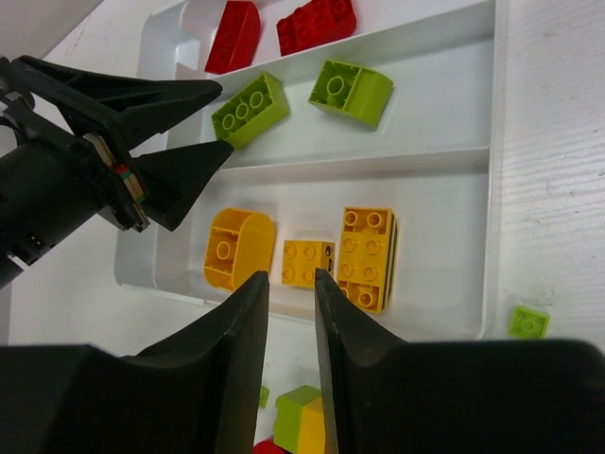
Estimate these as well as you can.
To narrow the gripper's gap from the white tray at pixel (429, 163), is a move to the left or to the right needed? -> right
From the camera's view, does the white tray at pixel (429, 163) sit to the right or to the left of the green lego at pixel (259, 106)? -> right
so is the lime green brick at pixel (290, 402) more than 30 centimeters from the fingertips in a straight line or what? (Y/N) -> N
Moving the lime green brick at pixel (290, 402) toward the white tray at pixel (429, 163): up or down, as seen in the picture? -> up
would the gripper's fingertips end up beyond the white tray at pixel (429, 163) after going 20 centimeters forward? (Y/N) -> Y
